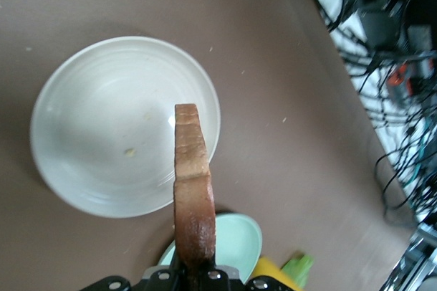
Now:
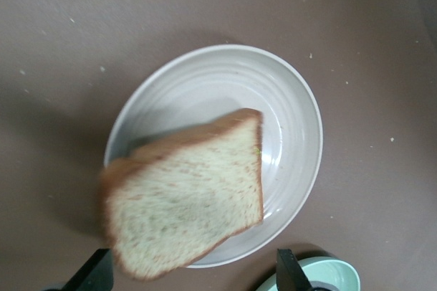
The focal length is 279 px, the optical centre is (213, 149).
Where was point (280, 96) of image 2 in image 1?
[184, 80]
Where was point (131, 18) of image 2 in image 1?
[53, 9]
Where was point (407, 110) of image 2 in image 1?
[295, 97]
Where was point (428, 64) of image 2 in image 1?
[309, 62]
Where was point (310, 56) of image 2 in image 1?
[210, 50]
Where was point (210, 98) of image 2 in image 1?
[124, 78]
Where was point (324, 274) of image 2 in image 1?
[231, 229]
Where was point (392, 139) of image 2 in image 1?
[284, 119]
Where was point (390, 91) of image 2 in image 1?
[279, 81]
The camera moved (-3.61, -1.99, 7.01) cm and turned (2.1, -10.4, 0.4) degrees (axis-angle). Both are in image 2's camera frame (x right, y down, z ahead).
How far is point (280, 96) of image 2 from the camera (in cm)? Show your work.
Match in image 1: (184, 80)
Lens distortion: small
With the camera's turn undone = (184, 80) rotated by (-2.1, 10.4, -0.4) degrees = (234, 91)
Shift in x = 234 − 280 = -46 px
Pixels from centre = 234 − 213 = 21 px
Depth = (focal length × move right − pixels from centre × move ahead) / shift = (279 × (-3.61) − 21 × 7.01) / (-46) = (-1007.19 − 147.21) / (-46) = -1154.4 / (-46) = 25.1 cm
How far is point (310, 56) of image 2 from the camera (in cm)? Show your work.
Match in image 1: (210, 50)
Lens distortion: small
With the camera's turn undone = (210, 50) rotated by (-2.1, 10.4, -0.4) degrees = (260, 60)
Shift in x = 260 − 310 = -50 px
Pixels from centre = 260 − 213 = 47 px
Depth = (focal length × move right − pixels from centre × move ahead) / shift = (279 × (-3.61) − 47 × 7.01) / (-50) = (-1007.19 − 329.47) / (-50) = -1336.66 / (-50) = 26.7 cm
